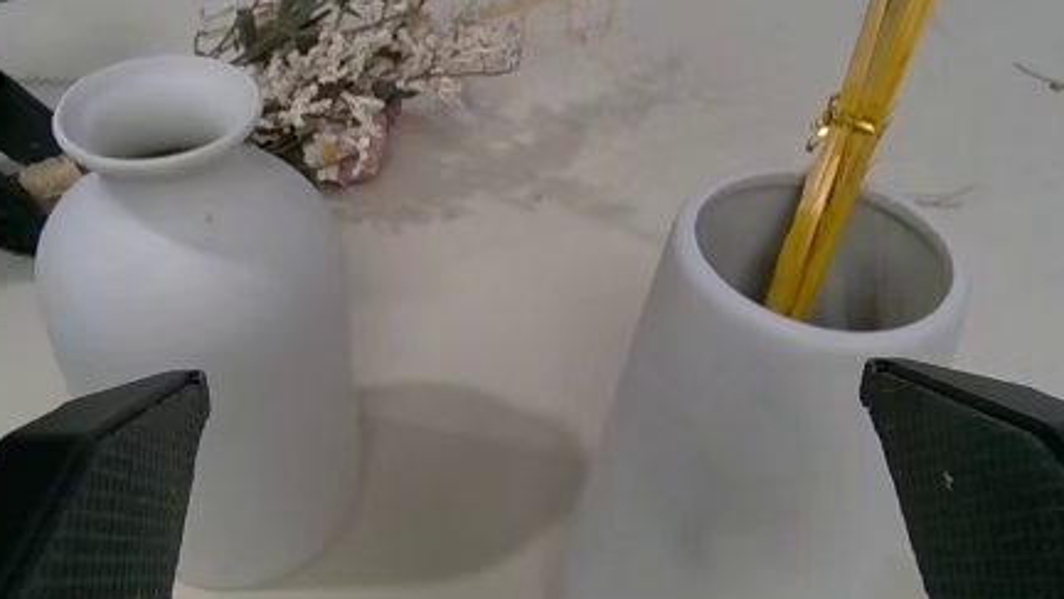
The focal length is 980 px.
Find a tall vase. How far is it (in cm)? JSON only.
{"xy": [193, 252], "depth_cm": 21.4}
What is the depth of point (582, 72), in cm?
50.6
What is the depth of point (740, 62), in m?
0.519
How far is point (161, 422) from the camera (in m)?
0.088
